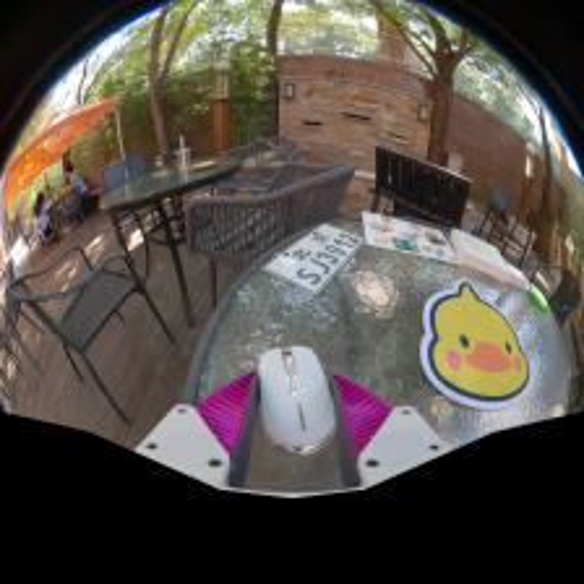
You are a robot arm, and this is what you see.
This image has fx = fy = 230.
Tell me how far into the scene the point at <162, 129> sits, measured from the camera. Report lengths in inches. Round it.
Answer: 104 in
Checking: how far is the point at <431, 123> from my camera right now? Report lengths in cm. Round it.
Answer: 242 cm
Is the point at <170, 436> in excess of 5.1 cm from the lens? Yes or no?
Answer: yes
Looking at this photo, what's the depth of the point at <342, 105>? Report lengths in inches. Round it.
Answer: 104 in
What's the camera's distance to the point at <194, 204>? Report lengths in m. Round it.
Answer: 0.61 m
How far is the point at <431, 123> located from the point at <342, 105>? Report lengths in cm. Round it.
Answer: 156 cm
